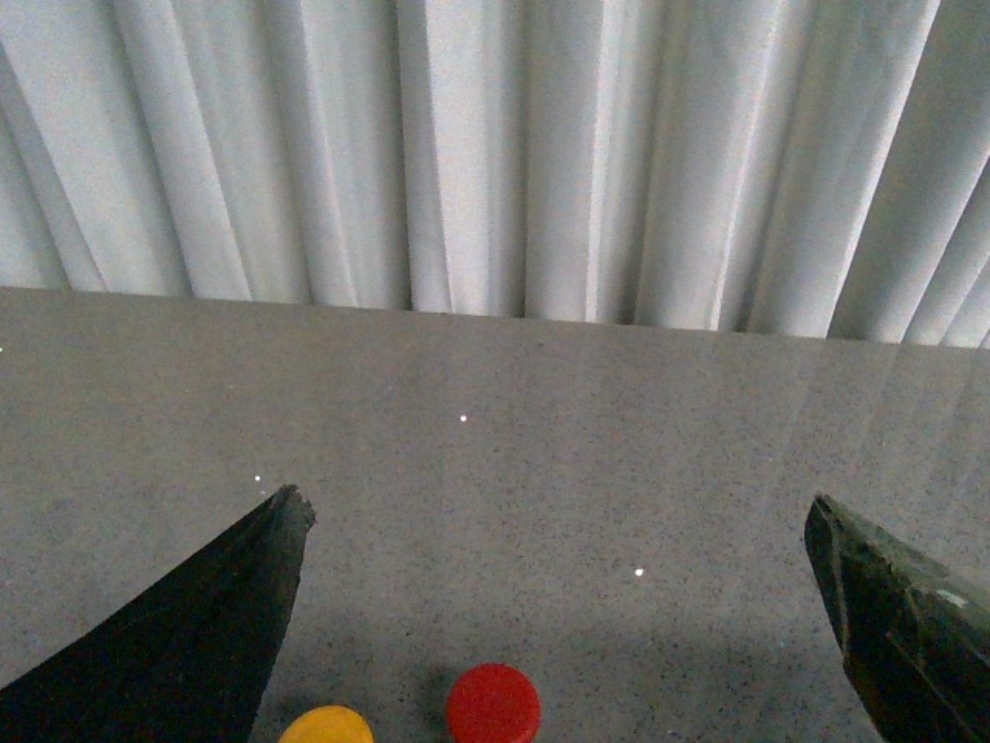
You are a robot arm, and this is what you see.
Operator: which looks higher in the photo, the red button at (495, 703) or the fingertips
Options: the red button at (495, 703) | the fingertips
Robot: the fingertips
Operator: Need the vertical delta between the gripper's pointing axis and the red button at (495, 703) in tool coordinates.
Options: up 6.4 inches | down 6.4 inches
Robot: down 6.4 inches
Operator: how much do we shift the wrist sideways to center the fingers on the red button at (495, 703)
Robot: Left 0.3 inches
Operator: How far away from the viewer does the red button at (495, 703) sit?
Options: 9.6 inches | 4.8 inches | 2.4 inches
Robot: 9.6 inches
